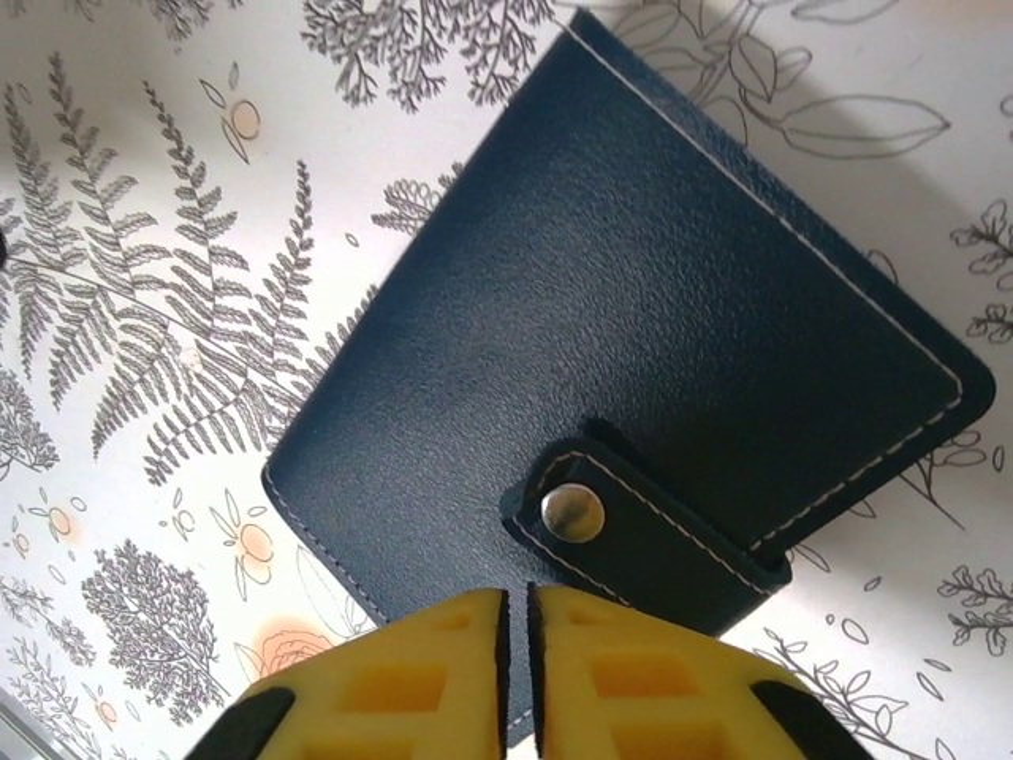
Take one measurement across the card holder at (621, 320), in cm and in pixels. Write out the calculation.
Real size ≈ 7.9 cm
Edges: (407, 248), (785, 584)
Size in pixels = √((785 - 407)² + (584 - 248)²) = 506 px
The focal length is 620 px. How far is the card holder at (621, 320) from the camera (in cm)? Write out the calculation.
Distance from the camera = focal length × real size / size in pixels = 620 × 7.9 / 506 = 9.7 cm
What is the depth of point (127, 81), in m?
0.13
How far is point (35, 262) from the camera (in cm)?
16.2
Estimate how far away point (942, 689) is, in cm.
10.1
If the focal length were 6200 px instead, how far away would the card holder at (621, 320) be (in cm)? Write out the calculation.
Distance from the camera = focal length × real size / size in pixels = 6200 × 7.9 / 506 = 96.8 cm
